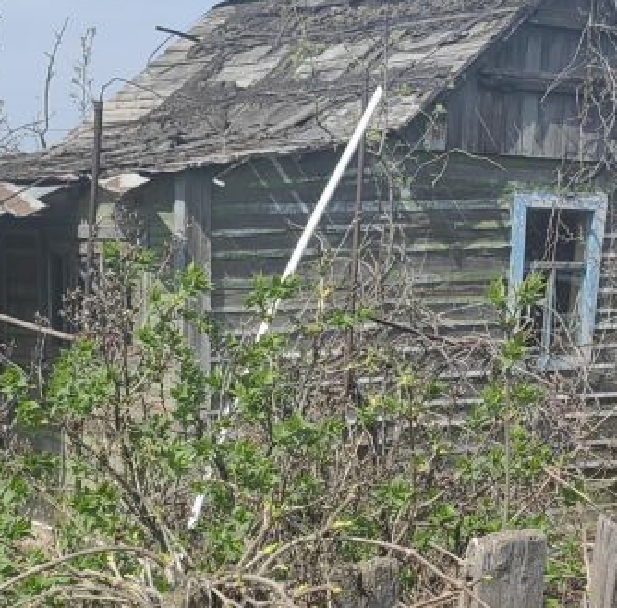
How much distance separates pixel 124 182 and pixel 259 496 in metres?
5.98

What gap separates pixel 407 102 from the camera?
8.82 meters

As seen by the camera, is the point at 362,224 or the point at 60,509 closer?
the point at 60,509

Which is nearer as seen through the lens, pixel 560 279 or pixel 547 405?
pixel 547 405

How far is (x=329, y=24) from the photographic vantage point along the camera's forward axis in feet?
35.5

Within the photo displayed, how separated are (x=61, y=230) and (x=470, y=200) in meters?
3.23

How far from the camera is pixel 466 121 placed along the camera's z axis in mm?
9527

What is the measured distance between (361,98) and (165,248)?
175 centimetres

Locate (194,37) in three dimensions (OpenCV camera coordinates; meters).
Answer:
(-1.07, -2.52, 11.78)

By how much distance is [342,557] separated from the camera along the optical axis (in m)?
2.59

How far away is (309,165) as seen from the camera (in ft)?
29.3

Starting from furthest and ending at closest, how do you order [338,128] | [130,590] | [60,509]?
[338,128], [60,509], [130,590]

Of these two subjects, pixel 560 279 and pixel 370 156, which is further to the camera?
pixel 560 279

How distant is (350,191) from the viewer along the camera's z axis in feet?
30.4

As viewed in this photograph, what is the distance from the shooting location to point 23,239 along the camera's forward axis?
34.1 ft

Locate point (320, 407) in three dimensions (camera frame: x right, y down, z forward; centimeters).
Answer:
(3, 31, 376)

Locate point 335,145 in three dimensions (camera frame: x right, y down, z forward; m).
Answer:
(0.18, -1.05, 8.33)

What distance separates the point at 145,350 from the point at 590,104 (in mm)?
7721

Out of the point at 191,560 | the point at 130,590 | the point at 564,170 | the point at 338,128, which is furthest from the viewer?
the point at 564,170

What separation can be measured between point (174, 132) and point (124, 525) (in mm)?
7217

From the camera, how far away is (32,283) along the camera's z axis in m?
10.4

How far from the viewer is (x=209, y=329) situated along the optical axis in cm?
300

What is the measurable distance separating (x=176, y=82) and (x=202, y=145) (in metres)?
2.97
